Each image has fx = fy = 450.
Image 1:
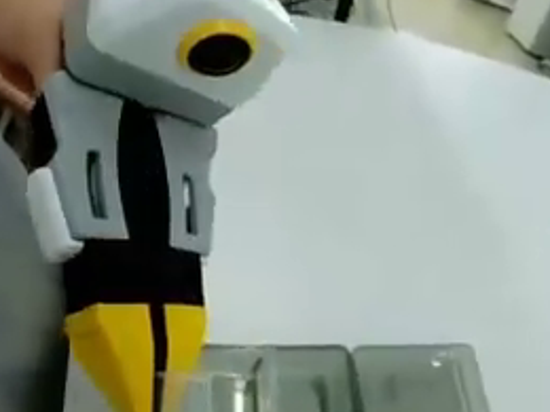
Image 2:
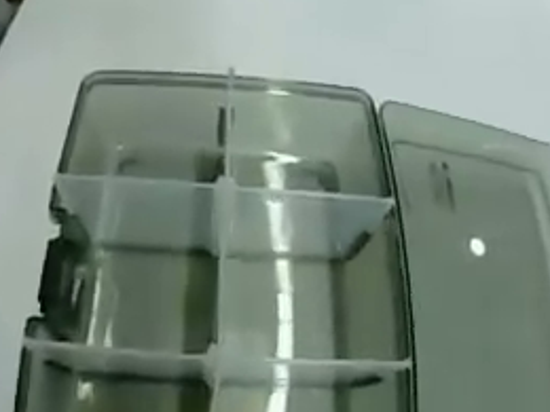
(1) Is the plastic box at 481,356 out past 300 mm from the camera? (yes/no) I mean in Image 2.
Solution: No
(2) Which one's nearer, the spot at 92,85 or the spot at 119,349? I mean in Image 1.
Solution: The spot at 119,349
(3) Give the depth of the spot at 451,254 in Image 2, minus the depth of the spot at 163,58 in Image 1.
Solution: 26 mm
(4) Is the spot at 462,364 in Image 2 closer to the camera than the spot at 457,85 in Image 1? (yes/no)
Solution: Yes
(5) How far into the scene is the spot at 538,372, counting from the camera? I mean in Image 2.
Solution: 157 mm
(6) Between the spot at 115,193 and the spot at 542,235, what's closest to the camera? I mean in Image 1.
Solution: The spot at 115,193
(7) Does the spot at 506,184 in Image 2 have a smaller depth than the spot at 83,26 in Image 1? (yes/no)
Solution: No
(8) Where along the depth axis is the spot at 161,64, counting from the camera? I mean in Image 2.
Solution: 228 mm
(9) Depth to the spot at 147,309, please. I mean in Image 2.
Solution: 165 mm
